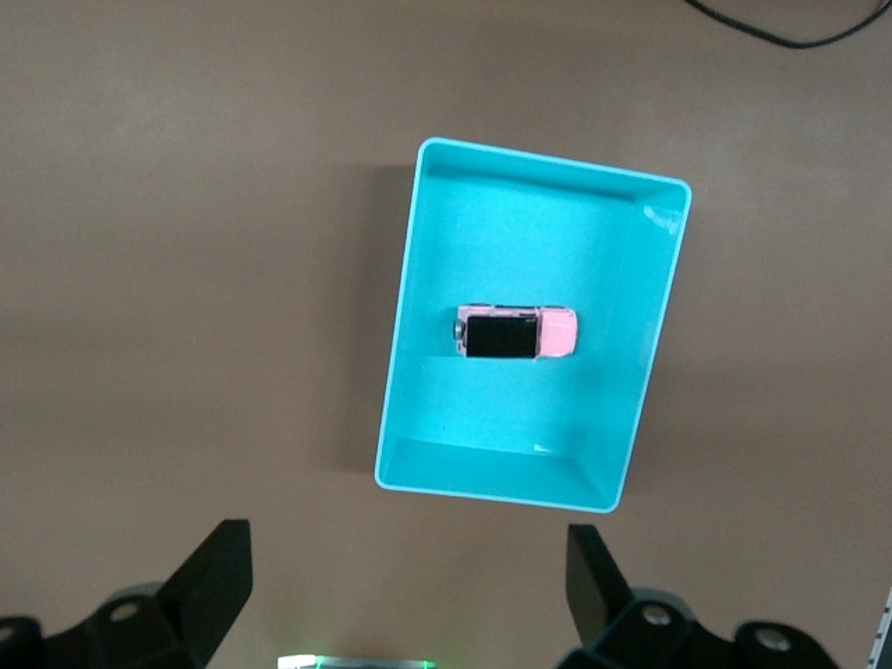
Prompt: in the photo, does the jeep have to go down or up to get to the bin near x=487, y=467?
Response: down

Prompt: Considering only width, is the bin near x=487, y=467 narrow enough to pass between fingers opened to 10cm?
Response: No.

